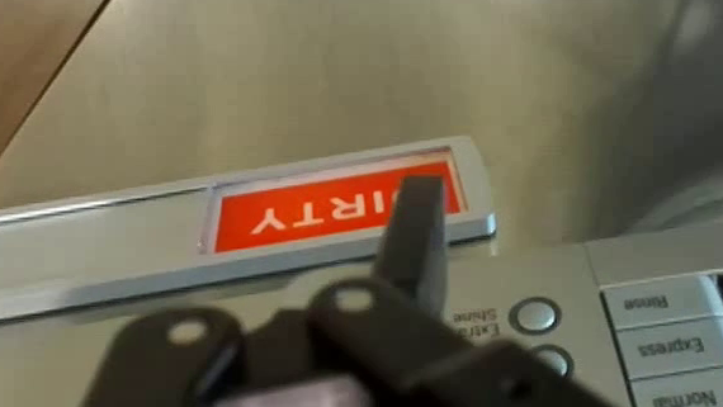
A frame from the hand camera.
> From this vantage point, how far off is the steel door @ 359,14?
45.4 centimetres.
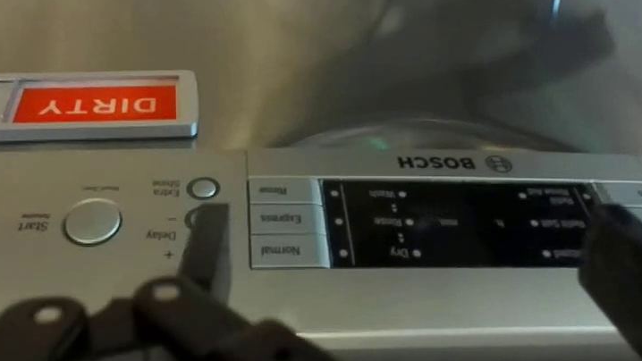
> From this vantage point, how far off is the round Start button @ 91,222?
23.9 centimetres.
